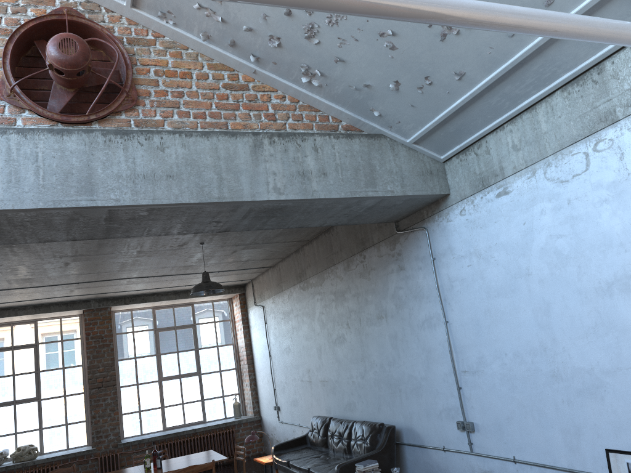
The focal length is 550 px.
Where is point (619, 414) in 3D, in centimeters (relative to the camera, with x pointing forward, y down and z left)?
(404, 132, -225)

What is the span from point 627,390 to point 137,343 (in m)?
11.0

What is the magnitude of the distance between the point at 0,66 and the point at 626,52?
15.7 ft

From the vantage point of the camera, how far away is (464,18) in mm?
1883

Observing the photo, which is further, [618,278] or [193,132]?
[193,132]

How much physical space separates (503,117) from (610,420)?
2.61m

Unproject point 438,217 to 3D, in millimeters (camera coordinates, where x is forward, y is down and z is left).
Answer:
(5934, -211, -1335)

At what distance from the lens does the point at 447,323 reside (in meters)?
5.91

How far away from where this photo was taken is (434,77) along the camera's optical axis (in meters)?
4.65

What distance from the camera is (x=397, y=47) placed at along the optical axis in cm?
444

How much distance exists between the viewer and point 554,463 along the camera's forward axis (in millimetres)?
4638

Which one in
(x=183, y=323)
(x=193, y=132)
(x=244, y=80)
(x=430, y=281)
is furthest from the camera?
(x=183, y=323)

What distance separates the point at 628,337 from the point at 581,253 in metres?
0.70

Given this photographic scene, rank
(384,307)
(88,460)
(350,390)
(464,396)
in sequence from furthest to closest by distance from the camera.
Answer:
(88,460)
(350,390)
(384,307)
(464,396)

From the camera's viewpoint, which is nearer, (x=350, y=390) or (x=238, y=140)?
(x=238, y=140)

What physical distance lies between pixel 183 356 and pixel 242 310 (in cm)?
178

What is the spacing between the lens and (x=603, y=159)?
159 inches

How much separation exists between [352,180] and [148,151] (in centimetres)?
191

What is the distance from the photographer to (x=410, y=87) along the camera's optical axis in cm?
485

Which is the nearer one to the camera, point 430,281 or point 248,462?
point 430,281

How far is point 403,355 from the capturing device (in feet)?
22.2

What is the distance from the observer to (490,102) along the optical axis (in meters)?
4.76

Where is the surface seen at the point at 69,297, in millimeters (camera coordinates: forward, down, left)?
(11201, 1257, 5033)
